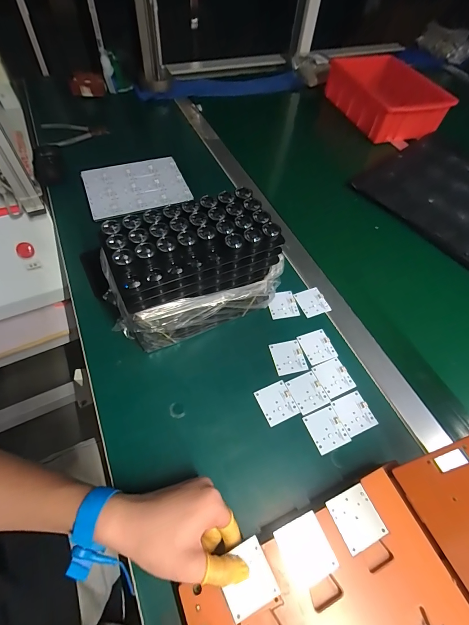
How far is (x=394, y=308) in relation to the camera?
60.9 cm

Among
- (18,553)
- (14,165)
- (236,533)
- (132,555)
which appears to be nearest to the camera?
(132,555)

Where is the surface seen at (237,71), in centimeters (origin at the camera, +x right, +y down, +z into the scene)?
(1.1, -76.2, 97.4)

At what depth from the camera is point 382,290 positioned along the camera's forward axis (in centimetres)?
63.0

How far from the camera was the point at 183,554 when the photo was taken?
25.1cm

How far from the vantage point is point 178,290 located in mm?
348

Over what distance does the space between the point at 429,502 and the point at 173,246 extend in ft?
1.177

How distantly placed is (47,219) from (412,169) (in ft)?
2.476

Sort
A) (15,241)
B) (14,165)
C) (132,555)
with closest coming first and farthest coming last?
(132,555) < (14,165) < (15,241)

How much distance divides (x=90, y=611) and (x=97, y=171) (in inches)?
26.33

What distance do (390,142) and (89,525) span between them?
0.923 metres

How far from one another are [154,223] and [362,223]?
1.566 ft

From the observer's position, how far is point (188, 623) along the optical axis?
0.259 meters

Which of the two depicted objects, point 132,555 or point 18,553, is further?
point 18,553

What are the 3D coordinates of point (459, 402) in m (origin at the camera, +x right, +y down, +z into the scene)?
(0.343, 0.137, 0.470)

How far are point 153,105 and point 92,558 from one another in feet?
3.056

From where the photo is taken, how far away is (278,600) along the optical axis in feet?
0.883

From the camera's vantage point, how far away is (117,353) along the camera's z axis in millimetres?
422

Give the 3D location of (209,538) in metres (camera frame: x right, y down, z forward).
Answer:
(-0.023, 0.213, 0.291)

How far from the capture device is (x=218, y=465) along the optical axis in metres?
0.353

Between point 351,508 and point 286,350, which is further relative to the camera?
point 286,350

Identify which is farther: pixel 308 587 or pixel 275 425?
pixel 275 425

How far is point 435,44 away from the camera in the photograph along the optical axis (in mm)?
999
